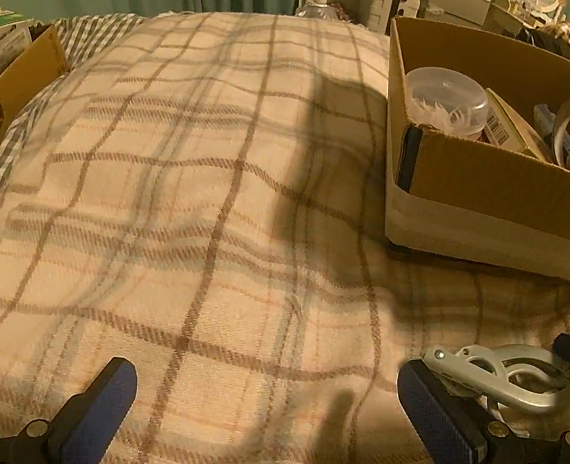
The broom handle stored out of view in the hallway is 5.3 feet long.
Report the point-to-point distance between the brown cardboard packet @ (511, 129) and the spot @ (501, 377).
6.3 in.
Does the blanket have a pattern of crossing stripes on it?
Yes, it has crossing stripes in a plaid pattern.
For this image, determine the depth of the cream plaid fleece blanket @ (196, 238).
5.7 in.
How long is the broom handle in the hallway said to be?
The broom handle is said to be 5.3 feet long.
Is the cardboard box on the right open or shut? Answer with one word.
Open
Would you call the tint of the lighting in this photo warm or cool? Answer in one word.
Warm
